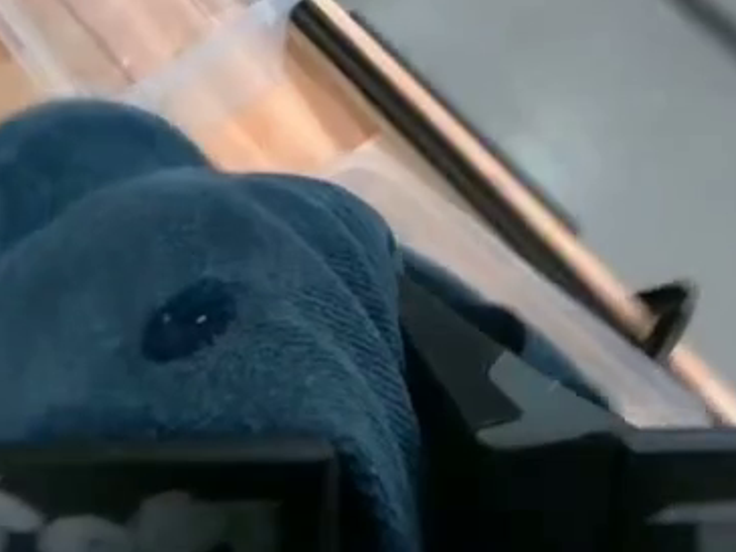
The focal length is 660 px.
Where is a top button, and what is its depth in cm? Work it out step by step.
Pixel: (193, 318)
Edge pixels: (144, 351), (232, 293)
Span in the image = sqrt((232 - 144)**2 + (351 - 293)**2) = 105 px
Physical span ~ 1.2 cm
Depth = focal length * physical span / span in the image = 660 * 1.2 / 105 = 7.5 cm
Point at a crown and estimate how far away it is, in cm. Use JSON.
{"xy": [278, 377], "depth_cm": 6.8}
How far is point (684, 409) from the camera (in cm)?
42.3
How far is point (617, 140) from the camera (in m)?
1.479
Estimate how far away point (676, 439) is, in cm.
3.7
